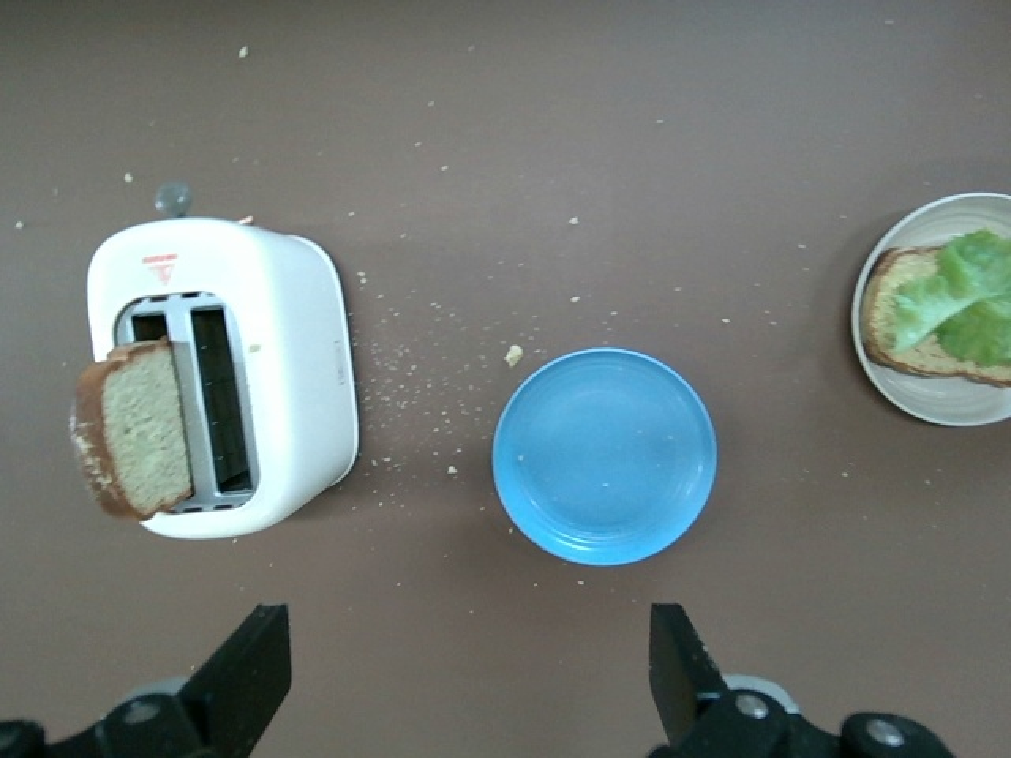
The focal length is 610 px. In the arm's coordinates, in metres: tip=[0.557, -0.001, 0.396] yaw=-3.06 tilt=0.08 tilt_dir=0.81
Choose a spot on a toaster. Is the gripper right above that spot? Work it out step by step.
Toaster: at (244, 299)
Going straight down, the gripper lands at: (524, 395)
Error right in the image ≈ -0.178 m
Error up in the image ≈ 0.088 m
Image right, in the arm's axes = (cos(yaw), sin(yaw)) = (cos(-3.06), sin(-3.06)) = (-0.997, -0.082)
Image up, in the arm's axes = (-sin(yaw), cos(yaw)) = (0.082, -0.997)
Move = error right × image right + error up × image up = -0.178 × (-0.997, -0.082) + 0.088 × (0.082, -0.997) = (0.185, -0.073) m
Target = tip + move = (0.557, -0.001) + (0.185, -0.073) = (0.742, -0.074) m
Length of the move = √(0.185² + (-0.073)²) = 0.199 m
Lined up (within 0.02 m)? 0.199 ≥ 0.02, so no
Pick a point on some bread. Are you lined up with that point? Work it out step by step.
Bread: at (128, 433)
Going straight down, the gripper lands at: (524, 395)
Error right in the image ≈ -0.230 m
Error up in the image ≈ 0.009 m, after correcting for the viewing angle (in raw pixels, the point is below the landing spot)
Image right, in the arm's axes = (cos(yaw), sin(yaw)) = (cos(-3.06), sin(-3.06)) = (-0.997, -0.082)
Image up, in the arm's axes = (-sin(yaw), cos(yaw)) = (0.082, -0.997)
Move = error right × image right + error up × image up = -0.230 × (-0.997, -0.082) + 0.009 × (0.082, -0.997) = (0.230, 0.010) m
Target = tip + move = (0.557, -0.001) + (0.230, 0.010) = (0.787, 0.009) m
Length of the move = √(0.230² + 0.010²) = 0.230 m
Lined up (within 0.02 m)? 0.230 ≥ 0.02, so no
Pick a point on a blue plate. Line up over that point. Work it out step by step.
Blue plate: at (605, 441)
Going straight down, the gripper lands at: (524, 395)
Error right in the image ≈ 0.074 m
Error up in the image ≈ -0.045 m
Image right, in the arm's axes = (cos(yaw), sin(yaw)) = (cos(-3.06), sin(-3.06)) = (-0.997, -0.082)
Image up, in the arm's axes = (-sin(yaw), cos(yaw)) = (0.082, -0.997)
Move = error right × image right + error up × image up = 0.074 × (-0.997, -0.082) + (-0.045) × (0.082, -0.997) = (-0.077, 0.039) m
Target = tip + move = (0.557, -0.001) + (-0.077, 0.039) = (0.480, 0.038) m
Length of the move = √((-0.077)² + 0.039²) = 0.086 m
Already lined up (within 0.02 m)? 0.086 ≥ 0.02, so no
